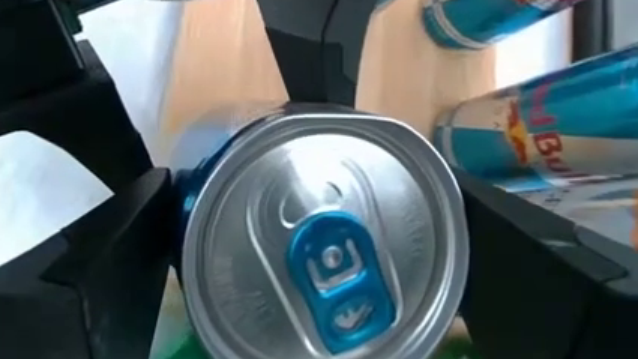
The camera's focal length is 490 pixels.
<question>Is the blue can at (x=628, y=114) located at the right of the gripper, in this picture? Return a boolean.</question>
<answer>True</answer>
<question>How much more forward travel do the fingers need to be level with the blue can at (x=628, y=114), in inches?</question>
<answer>~2.5in.</answer>
